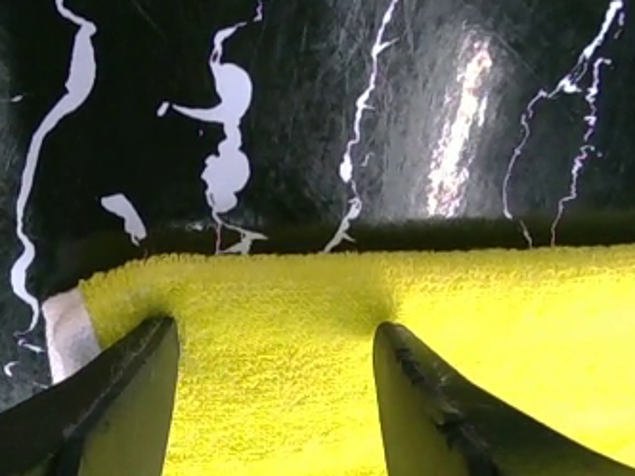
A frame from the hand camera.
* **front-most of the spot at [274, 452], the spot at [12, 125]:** spot at [12, 125]
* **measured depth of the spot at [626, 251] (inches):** 6.6
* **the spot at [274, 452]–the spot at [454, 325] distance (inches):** 1.9
